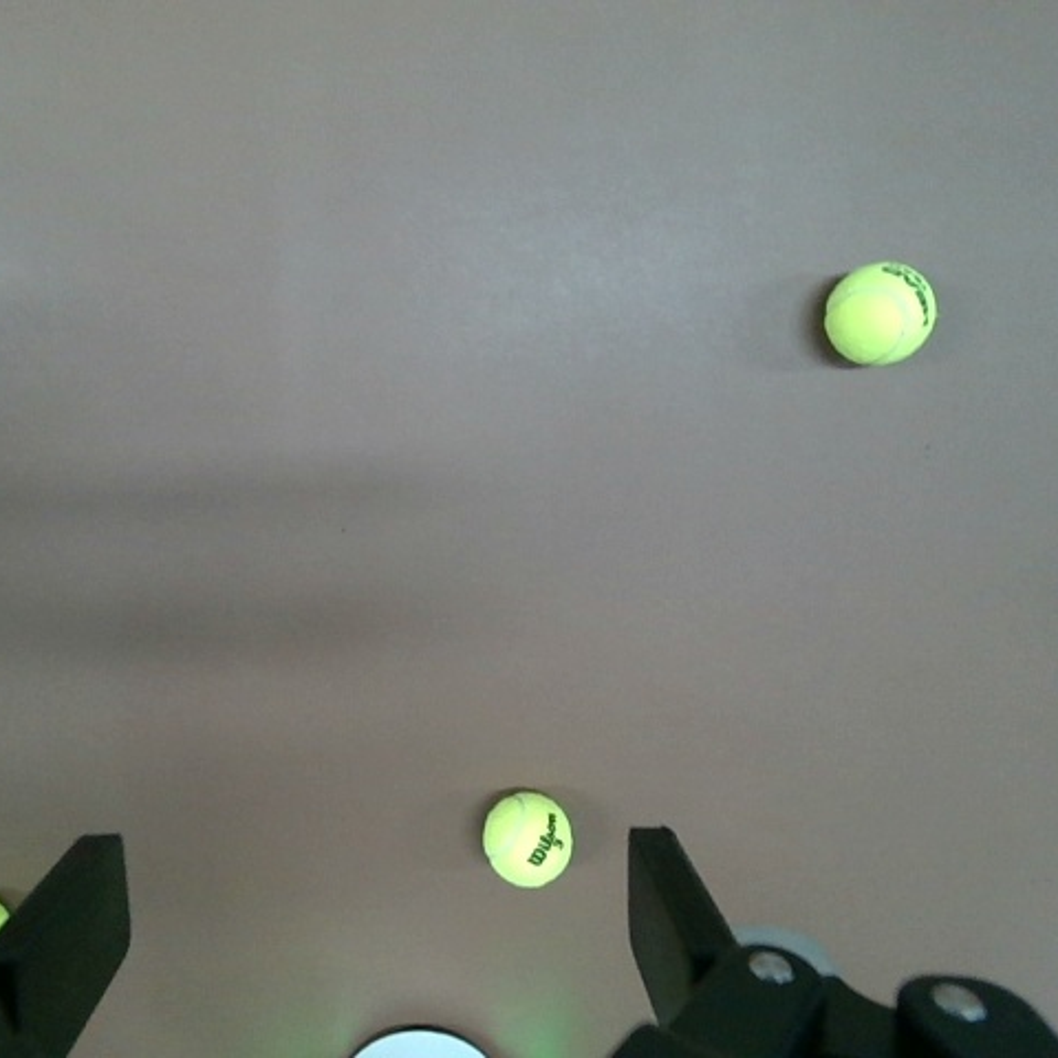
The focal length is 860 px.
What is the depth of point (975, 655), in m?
0.649
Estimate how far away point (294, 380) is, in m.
0.620
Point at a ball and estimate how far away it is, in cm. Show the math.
Pixel: (882, 309)
Endpoints: (880, 263), (880, 364)
Size in the image = 364 - 263 = 101 px
Real size: about 6.5 cm
Depth = focal length * real size / size in the image = 860 * 6.5 / 101 = 55.3 cm
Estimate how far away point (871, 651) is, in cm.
65.0
